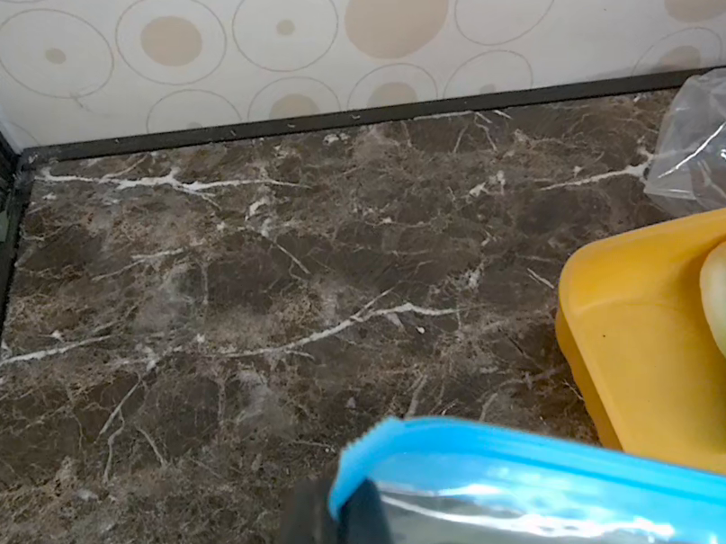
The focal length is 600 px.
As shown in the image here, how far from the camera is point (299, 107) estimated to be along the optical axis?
25.93 inches

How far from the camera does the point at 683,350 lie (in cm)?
52.6

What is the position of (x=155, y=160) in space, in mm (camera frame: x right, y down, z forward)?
(-217, -110, 606)

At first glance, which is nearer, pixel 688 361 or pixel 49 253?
pixel 688 361

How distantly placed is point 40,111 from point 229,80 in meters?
0.200

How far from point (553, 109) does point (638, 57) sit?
134 millimetres

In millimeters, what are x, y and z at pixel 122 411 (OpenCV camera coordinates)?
(-195, 101, 499)

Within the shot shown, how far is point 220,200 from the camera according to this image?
58.7cm

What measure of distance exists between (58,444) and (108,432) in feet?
0.126

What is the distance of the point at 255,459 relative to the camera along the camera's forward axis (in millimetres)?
486

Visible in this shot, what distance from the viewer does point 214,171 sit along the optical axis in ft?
1.971

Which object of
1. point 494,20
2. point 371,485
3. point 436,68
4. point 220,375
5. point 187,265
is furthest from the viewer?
point 436,68

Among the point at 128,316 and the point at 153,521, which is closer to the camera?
the point at 153,521

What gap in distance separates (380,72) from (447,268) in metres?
0.220

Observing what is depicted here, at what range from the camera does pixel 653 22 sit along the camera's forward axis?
2.110 feet

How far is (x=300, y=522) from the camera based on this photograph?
0.088m

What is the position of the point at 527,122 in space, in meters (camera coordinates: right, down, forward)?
(0.173, -0.152, 0.636)

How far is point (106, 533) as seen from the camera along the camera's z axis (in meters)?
0.462

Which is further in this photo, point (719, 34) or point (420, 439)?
point (719, 34)

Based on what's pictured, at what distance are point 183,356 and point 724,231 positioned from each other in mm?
463

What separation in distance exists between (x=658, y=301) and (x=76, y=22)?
0.567 meters

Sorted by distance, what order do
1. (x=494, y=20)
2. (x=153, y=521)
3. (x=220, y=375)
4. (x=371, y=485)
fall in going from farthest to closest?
(x=494, y=20)
(x=220, y=375)
(x=153, y=521)
(x=371, y=485)

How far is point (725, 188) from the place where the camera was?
0.568 meters
